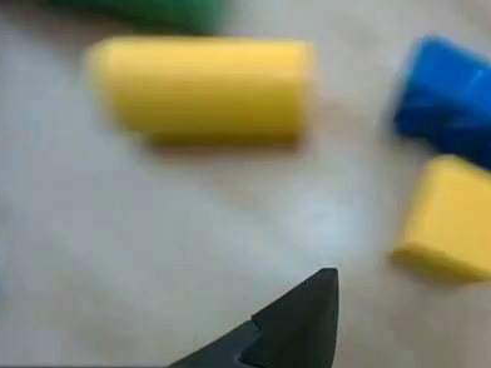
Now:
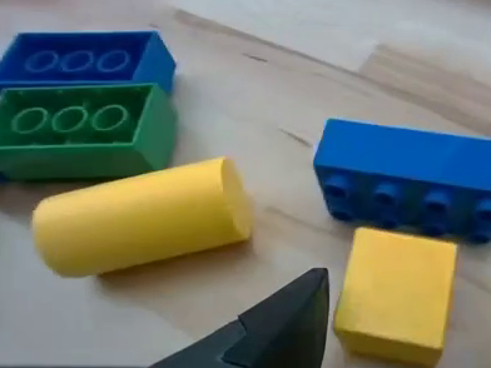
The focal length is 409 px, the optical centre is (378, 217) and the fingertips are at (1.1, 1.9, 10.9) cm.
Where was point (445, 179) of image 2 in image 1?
out of view
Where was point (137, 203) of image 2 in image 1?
[210, 74]
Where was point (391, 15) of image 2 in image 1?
out of view
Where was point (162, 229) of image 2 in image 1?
[231, 108]
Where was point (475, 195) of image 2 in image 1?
out of view
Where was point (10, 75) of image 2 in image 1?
out of view
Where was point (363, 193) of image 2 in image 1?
[441, 120]
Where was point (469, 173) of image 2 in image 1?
out of view
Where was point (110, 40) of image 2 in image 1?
out of view
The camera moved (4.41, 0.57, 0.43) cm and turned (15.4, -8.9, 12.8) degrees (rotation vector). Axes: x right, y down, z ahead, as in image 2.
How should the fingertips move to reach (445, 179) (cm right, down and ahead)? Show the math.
Match in image 1: out of view, so can't triangulate
Depth by eye ≈ 12.3 cm
Right of the camera = (x − centre x) × depth ÷ focal length = (445 − 378) × 12.3 ÷ 409 = 2.0 cm
Down from the camera = (y − centre y) × depth ÷ focal length = (179 − 217) × 12.3 ÷ 409 = -1.1 cm
Offset = (right, down, depth) − fingertips = (2.0, -1.1, 12.3) − (1.1, 1.9, 10.9) = (0.9, -3.0, 1.4) cm
Is that point where the fingertips would close? no
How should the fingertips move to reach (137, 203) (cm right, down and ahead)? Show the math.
Match in image 1: (210, 74)
Lens distortion: small
Without the rotation = (210, 74) rotated by (-15.4, 8.9, -12.8) degrees = (273, 222)
Parallax in x = 273 − 137 = 136 px
Pixels from centre = 273 − 378 = -105 px
Depth = (focal length × move right − pixels from centre × move ahead) ÷ parallax = (409 × 4.41 − (-105) × 0.43) ÷ 136 = (1803.69 − (-45.15)) ÷ 136 = 1848.84 ÷ 136 = 13.6 cm
Right of the camera = (x − centre x) × depth ÷ focal length = (137 − 378) × 13.6 ÷ 409 = -8.0 cm
Down from the camera = (y − centre y) × depth ÷ focal length = (203 − 217) × 13.6 ÷ 409 = -0.5 cm
Offset = (right, down, depth) − fingertips = (-8.0, -0.5, 13.6) − (1.1, 1.9, 10.9) = (-9.1, -2.4, 2.7) cm
Is that point where the fingertips would close? no
